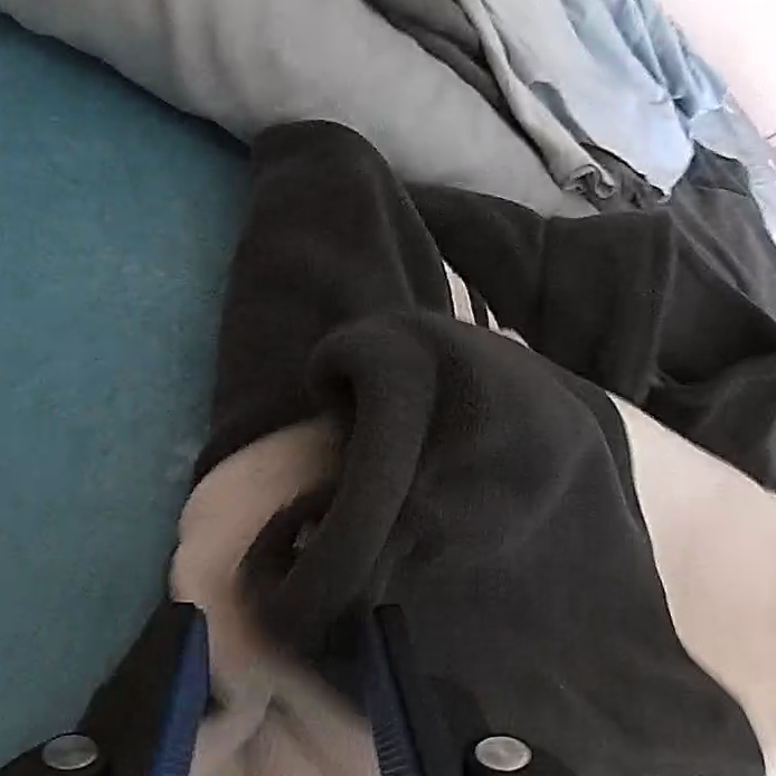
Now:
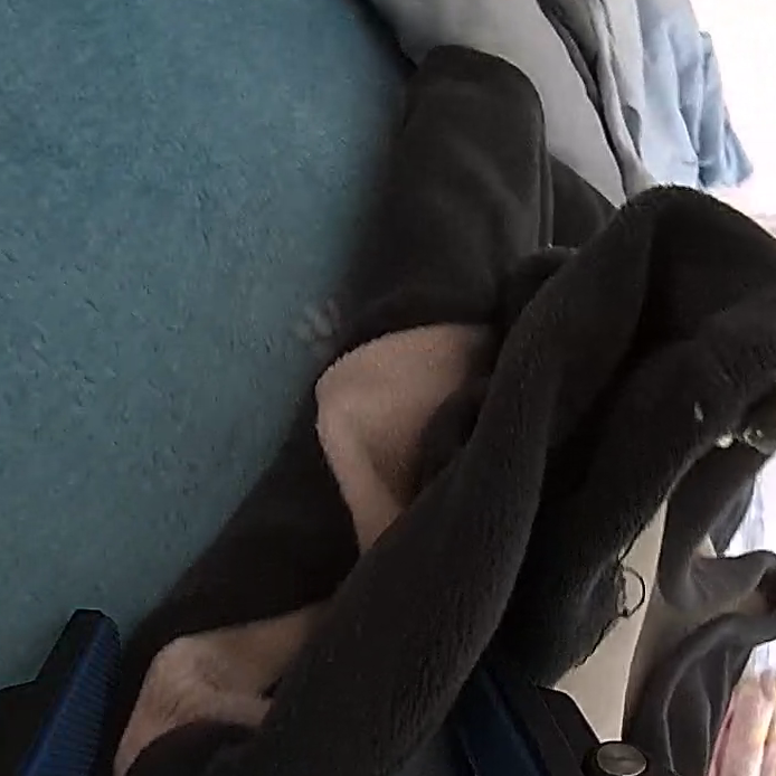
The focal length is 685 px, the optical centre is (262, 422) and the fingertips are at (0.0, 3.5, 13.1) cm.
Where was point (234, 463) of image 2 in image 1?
[117, 616]
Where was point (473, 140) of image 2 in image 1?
[296, 223]
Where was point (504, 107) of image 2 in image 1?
[327, 173]
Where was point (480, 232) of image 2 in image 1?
[309, 320]
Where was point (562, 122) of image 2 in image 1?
[434, 145]
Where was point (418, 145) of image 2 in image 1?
[243, 257]
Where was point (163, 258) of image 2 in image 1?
[7, 465]
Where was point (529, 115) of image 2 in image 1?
[359, 168]
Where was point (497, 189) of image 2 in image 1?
[329, 265]
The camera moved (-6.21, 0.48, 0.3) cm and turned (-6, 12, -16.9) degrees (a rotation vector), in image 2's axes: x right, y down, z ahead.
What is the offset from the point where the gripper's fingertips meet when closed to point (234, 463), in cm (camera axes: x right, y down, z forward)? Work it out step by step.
Match in image 1: (117, 616)
Lens distortion: small
Without the rotation = (117, 616) rotated by (6, -12, 16.9) degrees = (-79, 478)
Disparity in x = -79 - 234 = -313 px
Pixels from centre = -79 - 262 = -341 px
Depth = (focal length * move right - pixels from centre * move ahead) / disparity = (685 * (-6.21) - (-341) * 0.3) / (-313) = (-4253.85 - (-102.3)) / (-313) = -4151.55 / (-313) = 13.3 cm
Right of the camera = (x - centre x) * depth / focal length = (234 - 262) * 13.3 / 685 = -0.5 cm
Down from the camera = (y - centre y) * depth / focal length = (463 - 422) * 13.3 / 685 = 0.8 cm
Offset = (right, down, depth) - fingertips = (-0.5, 0.8, 13.3) - (0.0, 3.5, 13.1) = (-0.5, -2.7, 0.2) cm
Is that point where the fingertips would close? no
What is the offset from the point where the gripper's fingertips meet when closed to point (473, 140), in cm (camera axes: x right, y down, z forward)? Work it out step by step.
Match in image 1: (296, 223)
Lens distortion: significant, but it mostly cancels in the depth
Without the rotation = (296, 223) rotated by (6, -12, 16.9) degrees = (222, 141)
Disparity in x = 222 - 473 = -251 px
Pixels from centre = 222 - 262 = -40 px
Depth = (focal length * move right - pixels from centre * move ahead) / disparity = (685 * (-6.21) - (-40) * 0.3) / (-251) = (-4253.85 - (-12)) / (-251) = -4241.85 / (-251) = 16.9 cm
Right of the camera ~ 5.7 cm
Down from the camera ~ -7.7 cm
Offset = (right, down, depth) - fingertips = (5.7, -7.7, 16.9) - (0.0, 3.5, 13.1) = (5.7, -11.2, 3.8) cm
Is that point where the fingertips would close? no
